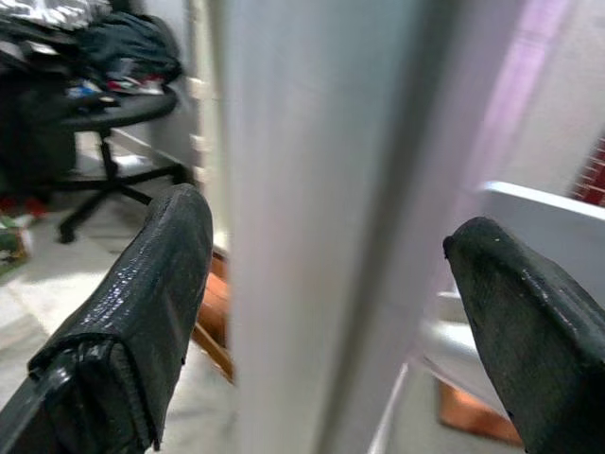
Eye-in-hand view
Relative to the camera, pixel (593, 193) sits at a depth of 77 cm.
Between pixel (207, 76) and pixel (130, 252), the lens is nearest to pixel (130, 252).
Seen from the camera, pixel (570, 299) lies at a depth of 7 cm.
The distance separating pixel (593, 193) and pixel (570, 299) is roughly 89 cm.
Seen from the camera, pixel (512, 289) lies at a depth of 7 cm.
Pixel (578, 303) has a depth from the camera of 6 cm.
